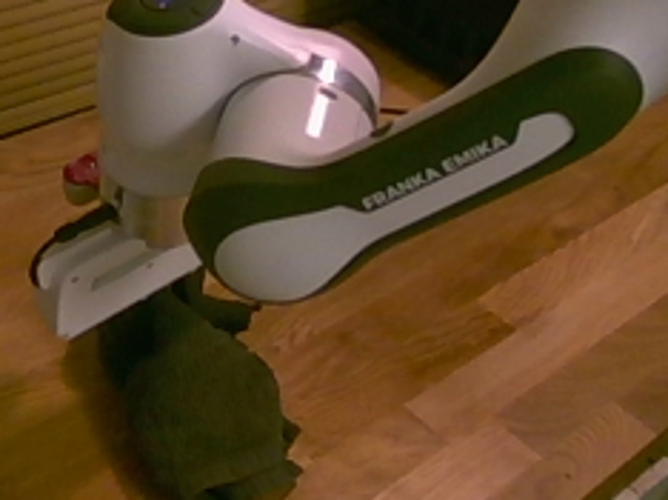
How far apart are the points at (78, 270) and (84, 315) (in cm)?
5.1
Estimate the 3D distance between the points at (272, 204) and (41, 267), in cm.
21.3
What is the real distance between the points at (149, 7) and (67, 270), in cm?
19.5
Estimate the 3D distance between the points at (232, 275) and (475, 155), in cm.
15.3
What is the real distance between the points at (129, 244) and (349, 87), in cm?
19.6
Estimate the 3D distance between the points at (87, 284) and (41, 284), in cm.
3.6
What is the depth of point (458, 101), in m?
0.575
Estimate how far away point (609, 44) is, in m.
0.550
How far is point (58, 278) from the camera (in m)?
0.767
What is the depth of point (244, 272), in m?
0.636
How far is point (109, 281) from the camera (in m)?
0.792
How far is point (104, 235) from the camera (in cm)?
77.5
